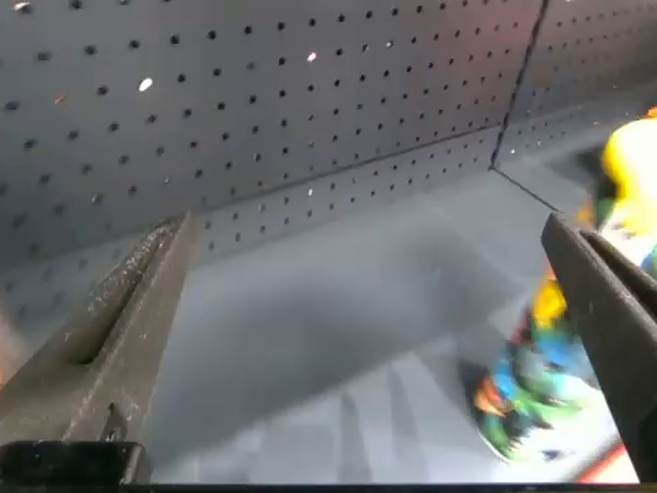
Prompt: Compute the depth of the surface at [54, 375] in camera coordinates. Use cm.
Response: 7.4 cm.

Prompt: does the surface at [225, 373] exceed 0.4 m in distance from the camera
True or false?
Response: False.

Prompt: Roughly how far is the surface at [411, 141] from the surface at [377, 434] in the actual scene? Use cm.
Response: 28.6 cm.

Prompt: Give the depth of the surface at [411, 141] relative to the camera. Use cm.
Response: 45.5 cm.

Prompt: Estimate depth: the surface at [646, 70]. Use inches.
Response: 24.7 in.

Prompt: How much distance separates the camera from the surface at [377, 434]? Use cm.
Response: 29.5 cm.

